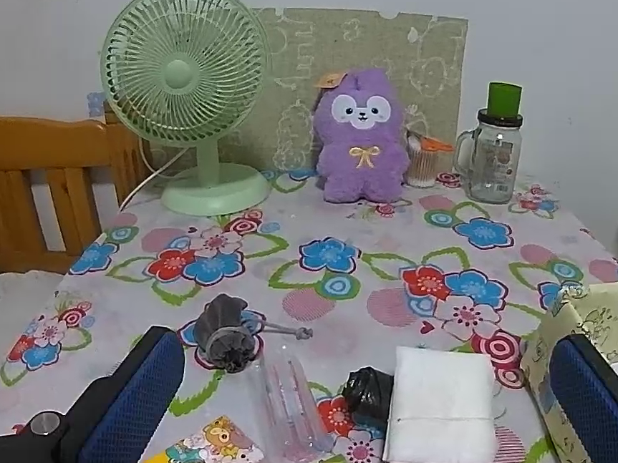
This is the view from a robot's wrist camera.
Measuring each object's horizontal distance from the right edge of the image, which is farther, the green fan or the cotton swab cup?

The green fan

Which way should I push the cotton swab cup to get it closer to the green fan: left or right, from the camera's view?

Left

Which wording, farther from or closer to, turns 'the grey drawstring pouch is ___ the lens than the green fan' into an incorrect statement?

Farther from

Which side of the green lid would you tap to send it toward the middle of the picture, left or right?

Right

Suppose the green lid was accidentally set down in the grey drawstring pouch's spot. To return it, should it go left or right in this view?

Right

Would the cotton swab cup take up less of the picture if it were relocated to the grey drawstring pouch's position?

No

